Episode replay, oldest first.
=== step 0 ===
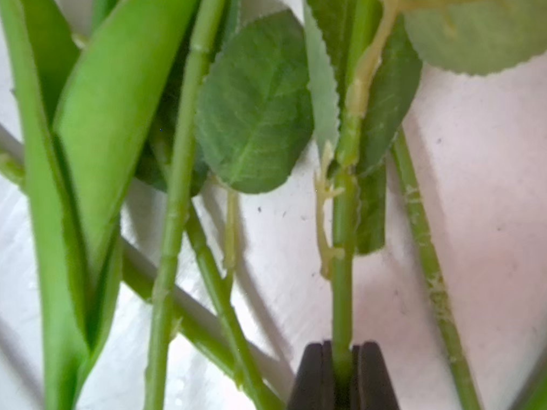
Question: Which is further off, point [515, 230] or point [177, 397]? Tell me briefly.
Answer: My answer is point [177, 397].

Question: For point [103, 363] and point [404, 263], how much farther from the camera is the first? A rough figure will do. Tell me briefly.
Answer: Around 2 cm, I think.

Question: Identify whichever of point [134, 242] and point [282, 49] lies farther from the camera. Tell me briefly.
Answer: It's point [134, 242].

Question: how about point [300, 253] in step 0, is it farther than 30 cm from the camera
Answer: no

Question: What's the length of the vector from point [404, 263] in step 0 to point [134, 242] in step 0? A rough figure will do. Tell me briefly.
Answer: Looks like 8 cm.

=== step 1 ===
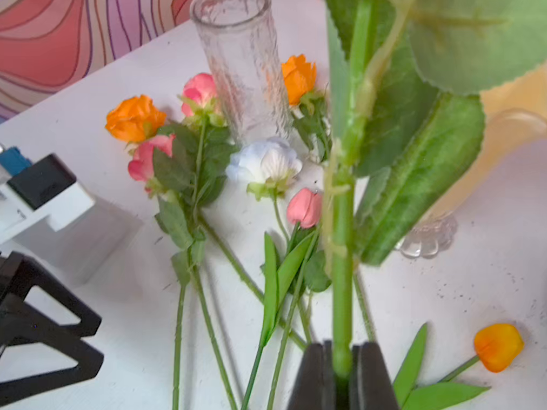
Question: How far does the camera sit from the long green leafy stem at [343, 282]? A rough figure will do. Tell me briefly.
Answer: Its depth is about 8 cm.

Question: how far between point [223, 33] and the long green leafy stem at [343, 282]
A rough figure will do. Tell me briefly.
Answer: Close to 32 cm.

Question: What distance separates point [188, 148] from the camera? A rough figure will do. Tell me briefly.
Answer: Its depth is about 48 cm.

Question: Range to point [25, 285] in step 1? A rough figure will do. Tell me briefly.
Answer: The camera is 33 cm from point [25, 285] in step 1.

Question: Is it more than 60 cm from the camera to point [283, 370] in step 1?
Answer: no

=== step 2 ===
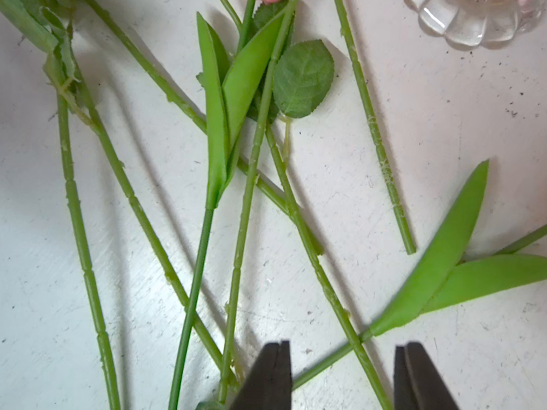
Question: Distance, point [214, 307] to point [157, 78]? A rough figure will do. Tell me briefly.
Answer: Estimated: 14 cm.

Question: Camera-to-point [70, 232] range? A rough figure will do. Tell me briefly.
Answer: The camera is 27 cm from point [70, 232].

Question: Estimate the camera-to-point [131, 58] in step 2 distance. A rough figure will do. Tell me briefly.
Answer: I'd say 26 cm.

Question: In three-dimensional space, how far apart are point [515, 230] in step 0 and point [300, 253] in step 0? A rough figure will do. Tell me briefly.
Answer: Estimated: 7 cm.

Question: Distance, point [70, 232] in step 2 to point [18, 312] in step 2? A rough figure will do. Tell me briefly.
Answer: 6 cm

